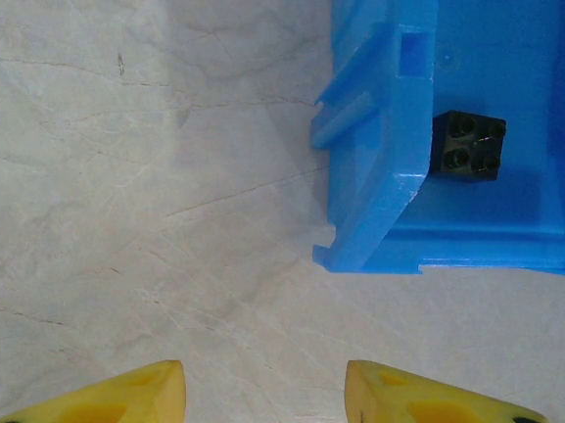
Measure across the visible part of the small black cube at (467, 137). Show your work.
True size: about 3.2 cm
Edge pixels: (460, 177), (472, 114)
Size in pixels = sqrt((472 - 460)^2 + (177 - 114)^2) = 64 px
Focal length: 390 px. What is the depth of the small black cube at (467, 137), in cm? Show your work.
Depth = focal length * true size / size in pixels = 390 * 3.2 / 64 = 19.5 cm
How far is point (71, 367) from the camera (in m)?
0.205
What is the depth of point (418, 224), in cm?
21.2
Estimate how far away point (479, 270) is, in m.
0.223
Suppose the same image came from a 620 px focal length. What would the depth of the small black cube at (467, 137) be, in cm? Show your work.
Depth = focal length * true size / size in pixels = 620 * 3.2 / 64 = 31.0 cm
